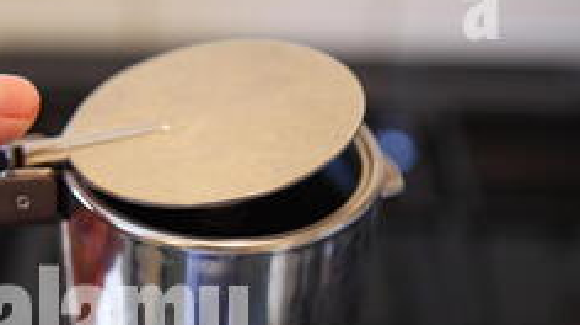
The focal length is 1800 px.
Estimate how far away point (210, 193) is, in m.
0.43
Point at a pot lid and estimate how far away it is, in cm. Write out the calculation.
Pixel: (217, 124)
Opposite edges: (72, 153), (362, 97)
Span in the image = sqrt((362 - 72)^2 + (153 - 97)^2) = 295 px
True span: about 7.3 cm
Depth = focal length * true span / span in the image = 1800 * 7.3 / 295 = 44.5 cm
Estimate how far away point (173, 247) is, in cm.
42.5
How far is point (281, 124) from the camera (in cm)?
44.3
